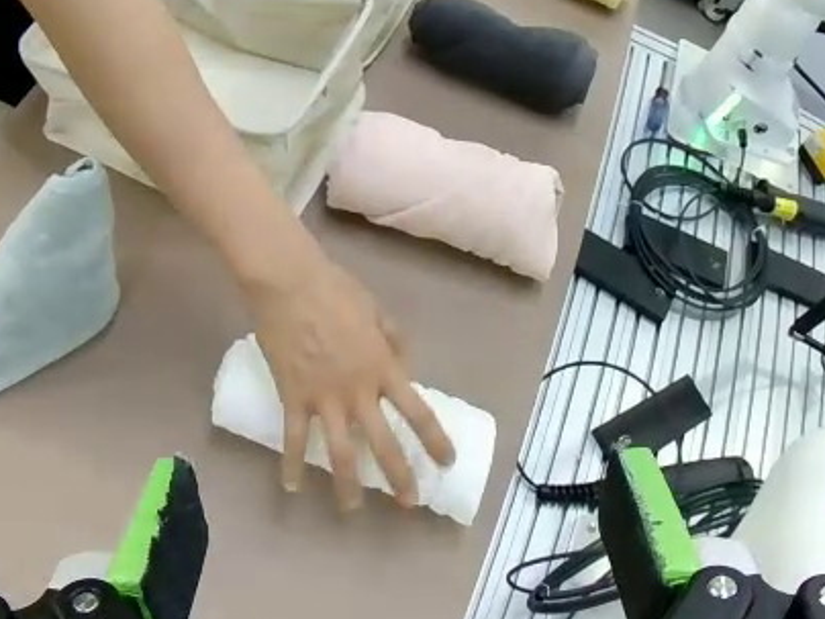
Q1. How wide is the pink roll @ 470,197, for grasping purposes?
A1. 94 mm.

